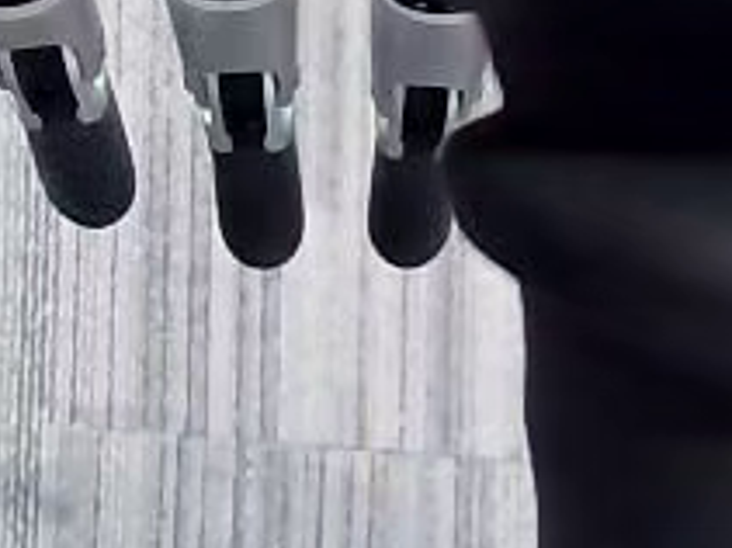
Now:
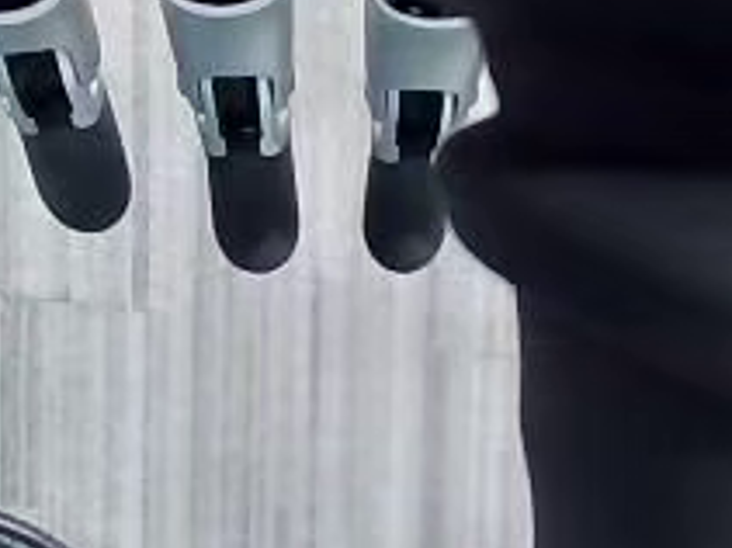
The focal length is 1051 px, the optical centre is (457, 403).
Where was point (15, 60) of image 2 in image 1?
on the gripper
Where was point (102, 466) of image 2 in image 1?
out of view
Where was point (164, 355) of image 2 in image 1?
hidden
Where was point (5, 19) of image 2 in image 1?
on the gripper
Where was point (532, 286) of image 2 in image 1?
on the gripper
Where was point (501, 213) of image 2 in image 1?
on the gripper
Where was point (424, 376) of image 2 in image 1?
out of view
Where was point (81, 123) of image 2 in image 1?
on the gripper
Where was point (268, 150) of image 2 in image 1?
on the gripper
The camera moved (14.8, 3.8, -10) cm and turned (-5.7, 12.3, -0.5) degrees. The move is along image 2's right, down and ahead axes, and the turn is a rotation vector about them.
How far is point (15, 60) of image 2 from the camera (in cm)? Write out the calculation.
Match in image 1: it moves with the camera, so can't triangulate
Estimated depth ≈ 14.3 cm
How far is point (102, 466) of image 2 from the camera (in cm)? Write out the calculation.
Match in image 1: out of view, so can't triangulate
Estimated depth ≈ 65.1 cm
